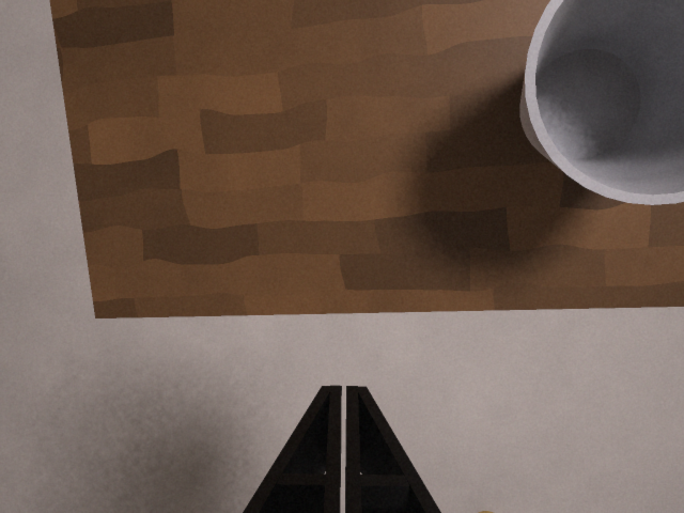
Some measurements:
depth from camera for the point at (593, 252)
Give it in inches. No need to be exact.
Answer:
10
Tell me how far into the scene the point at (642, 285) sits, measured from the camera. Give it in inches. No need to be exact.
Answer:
10
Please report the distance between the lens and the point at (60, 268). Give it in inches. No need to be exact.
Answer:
12
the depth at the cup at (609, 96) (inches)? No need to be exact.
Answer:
9
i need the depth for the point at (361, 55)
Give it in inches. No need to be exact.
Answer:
10
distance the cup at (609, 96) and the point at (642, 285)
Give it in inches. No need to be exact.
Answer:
3
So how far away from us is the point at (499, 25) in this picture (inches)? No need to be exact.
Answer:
10
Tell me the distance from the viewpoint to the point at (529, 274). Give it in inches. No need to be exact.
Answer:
10
